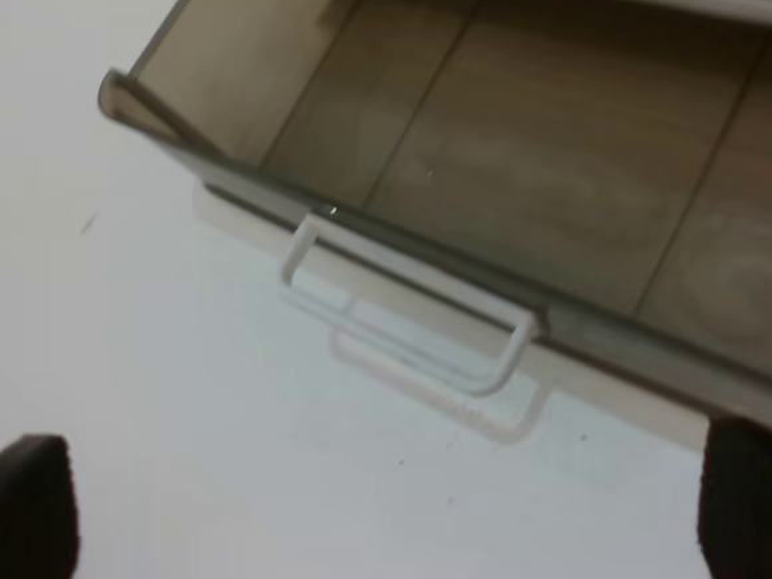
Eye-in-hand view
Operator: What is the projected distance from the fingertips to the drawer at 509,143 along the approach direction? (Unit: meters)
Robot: 0.27
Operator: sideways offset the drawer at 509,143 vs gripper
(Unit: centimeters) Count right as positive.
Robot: 7
